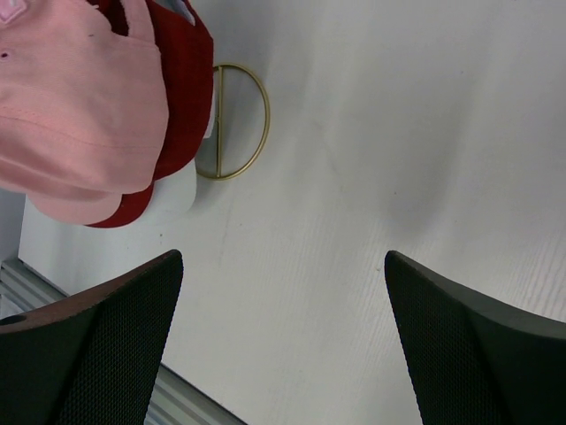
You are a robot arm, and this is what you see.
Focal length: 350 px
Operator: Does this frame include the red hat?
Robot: Yes.
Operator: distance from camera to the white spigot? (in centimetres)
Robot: Not in view.
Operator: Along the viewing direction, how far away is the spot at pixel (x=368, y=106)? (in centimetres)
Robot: 34.4
